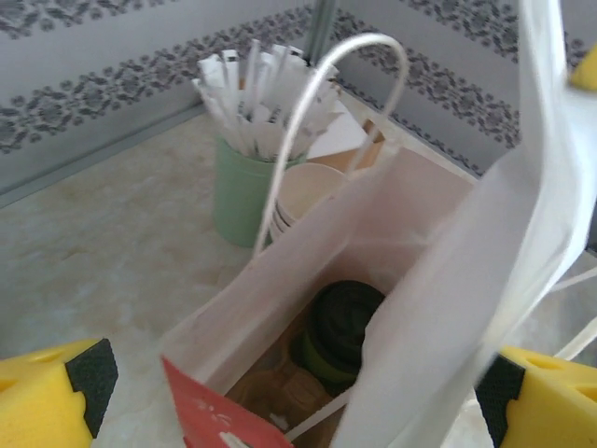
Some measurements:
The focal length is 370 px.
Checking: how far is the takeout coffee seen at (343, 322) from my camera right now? 0.322 m
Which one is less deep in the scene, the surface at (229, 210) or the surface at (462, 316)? The surface at (462, 316)
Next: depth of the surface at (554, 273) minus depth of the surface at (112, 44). -0.412 m
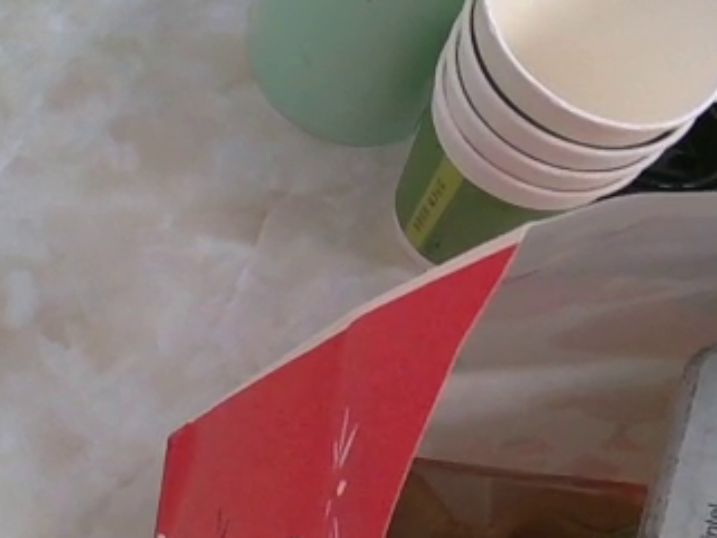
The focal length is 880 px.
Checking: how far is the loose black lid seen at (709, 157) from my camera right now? 0.429 m
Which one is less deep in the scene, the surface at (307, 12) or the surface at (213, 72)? The surface at (307, 12)
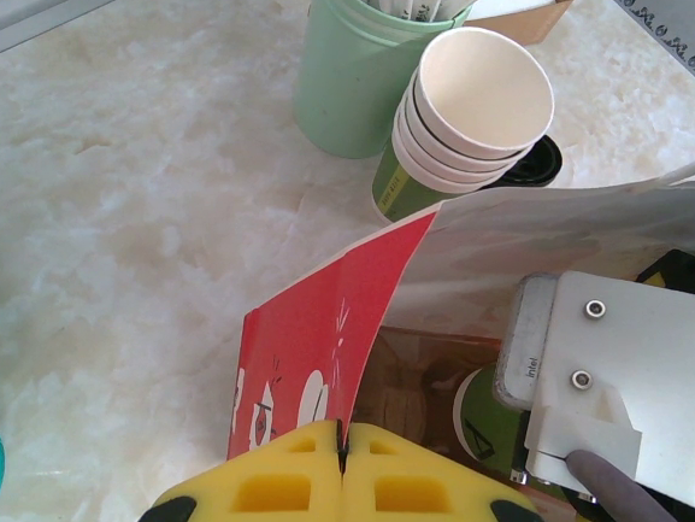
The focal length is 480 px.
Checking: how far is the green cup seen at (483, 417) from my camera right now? 0.247 m
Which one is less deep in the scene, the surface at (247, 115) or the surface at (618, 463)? The surface at (618, 463)
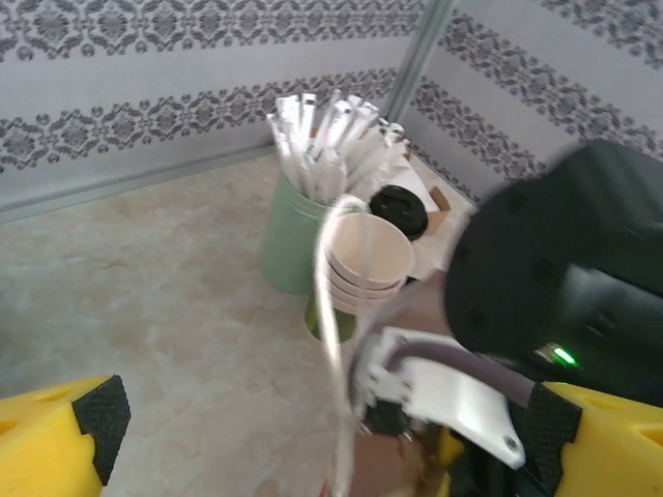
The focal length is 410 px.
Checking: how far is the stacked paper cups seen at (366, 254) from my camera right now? 0.437 m
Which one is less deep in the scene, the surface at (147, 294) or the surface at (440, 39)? The surface at (147, 294)
